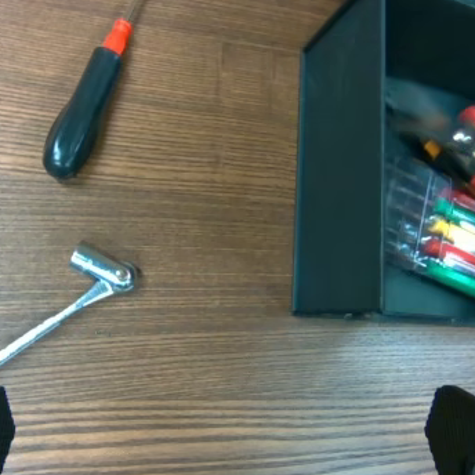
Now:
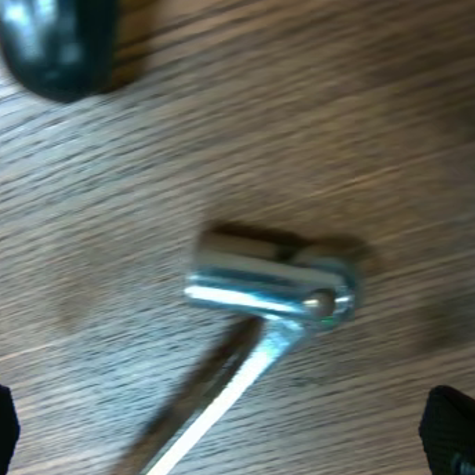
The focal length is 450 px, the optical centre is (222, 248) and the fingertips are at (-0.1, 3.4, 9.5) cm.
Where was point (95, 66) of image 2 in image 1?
[72, 169]
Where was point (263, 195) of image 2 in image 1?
[109, 240]
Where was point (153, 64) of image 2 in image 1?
[87, 182]
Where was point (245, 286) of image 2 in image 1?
[93, 262]
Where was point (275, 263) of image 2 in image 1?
[107, 259]
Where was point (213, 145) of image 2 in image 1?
[97, 216]
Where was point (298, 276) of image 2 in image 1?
[115, 264]
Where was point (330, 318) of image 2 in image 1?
[124, 282]
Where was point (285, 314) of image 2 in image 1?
[106, 278]
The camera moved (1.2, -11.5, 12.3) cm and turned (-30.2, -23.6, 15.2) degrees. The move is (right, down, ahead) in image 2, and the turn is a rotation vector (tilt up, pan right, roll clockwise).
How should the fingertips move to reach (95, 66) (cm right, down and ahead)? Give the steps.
Match in image 1: (72, 169)
Lens distortion: small
Without the rotation = (72, 169) rotated by (30.2, 23.6, -15.2) degrees = (198, -85)
Shift in y = -85 - 66 = -151 px
Pixels from centre = -85 - 248 = -333 px
Depth = (focal length · move down - pixels from centre · move ahead) / shift = (450 · (-11.5) - (-333) · 12.3) / (-151) = (-5175 - (-4095.9)) / (-151) = -1079.1 / (-151) = 7.1 cm
Right of the camera = (x - centre x) · depth / focal length = (95 - 222) · 7.1 / 450 = -2.0 cm
Down from the camera = (y - centre y) · depth / focal length = (66 - 248) · 7.1 / 450 = -2.9 cm
From the fingertips = (right, down, depth) - fingertips = (-2.0, -2.9, 7.1) - (-0.1, 3.4, 9.5) = (-1.9, -6.3, -2.4) cm
Between the fingers? no
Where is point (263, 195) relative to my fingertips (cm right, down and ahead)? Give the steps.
Match in image 1: (109, 240)
Lens distortion: small
Without the rotation = (109, 240) rotated by (30.2, 23.6, -15.2) degrees = (263, -12)
Shift in y = -12 - 195 = -207 px
Pixels from centre = -12 - 248 = -260 px
Depth = (focal length · move down - pixels from centre · move ahead) / shift = (450 · (-11.5) - (-260) · 12.3) / (-207) = (-5175 - (-3198)) / (-207) = -1977 / (-207) = 9.6 cm
Right of the camera = (x - centre x) · depth / focal length = (263 - 222) · 9.6 / 450 = 0.9 cm
Down from the camera = (y - centre y) · depth / focal length = (195 - 248) · 9.6 / 450 = -1.1 cm
From the fingertips = (right, down, depth) - fingertips = (0.9, -1.1, 9.6) - (-0.1, 3.4, 9.5) = (1.0, -4.5, 0.1) cm
Between the fingers? no
